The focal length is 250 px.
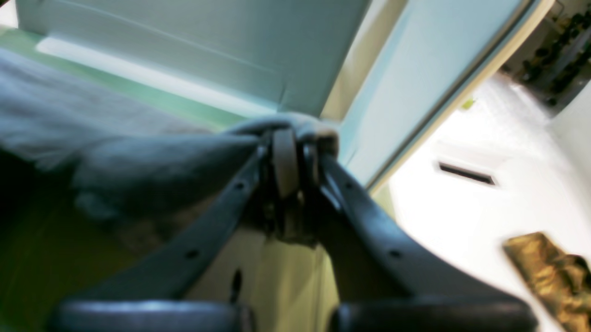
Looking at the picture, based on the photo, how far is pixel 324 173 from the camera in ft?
0.295

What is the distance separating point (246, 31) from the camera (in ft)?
1.682

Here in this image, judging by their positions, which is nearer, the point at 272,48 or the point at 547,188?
the point at 272,48

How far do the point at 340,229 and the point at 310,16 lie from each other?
503 mm

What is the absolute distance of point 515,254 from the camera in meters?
0.593

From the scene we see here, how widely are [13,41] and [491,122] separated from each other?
153.9cm

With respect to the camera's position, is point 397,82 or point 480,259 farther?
point 480,259

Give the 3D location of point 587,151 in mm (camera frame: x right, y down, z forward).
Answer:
(1170, -59, 991)

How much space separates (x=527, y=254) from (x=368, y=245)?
2.542 ft

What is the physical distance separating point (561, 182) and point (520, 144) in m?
0.195

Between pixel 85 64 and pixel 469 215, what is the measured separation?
38.33 inches

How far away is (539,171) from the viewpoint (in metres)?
0.925

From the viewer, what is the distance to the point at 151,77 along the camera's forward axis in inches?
23.21

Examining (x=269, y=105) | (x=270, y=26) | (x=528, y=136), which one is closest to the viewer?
(x=270, y=26)

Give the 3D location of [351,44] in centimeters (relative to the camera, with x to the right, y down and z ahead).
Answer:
(11.4, -25.2, 52.0)

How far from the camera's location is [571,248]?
677 millimetres

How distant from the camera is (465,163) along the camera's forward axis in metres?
0.789

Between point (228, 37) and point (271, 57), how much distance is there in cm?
9.7

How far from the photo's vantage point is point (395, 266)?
0.054m

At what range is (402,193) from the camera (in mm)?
603

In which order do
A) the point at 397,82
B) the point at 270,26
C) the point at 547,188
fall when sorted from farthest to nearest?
1. the point at 547,188
2. the point at 270,26
3. the point at 397,82

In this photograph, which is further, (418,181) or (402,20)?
(418,181)

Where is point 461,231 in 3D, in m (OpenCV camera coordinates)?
(0.383, 0.152, 0.586)
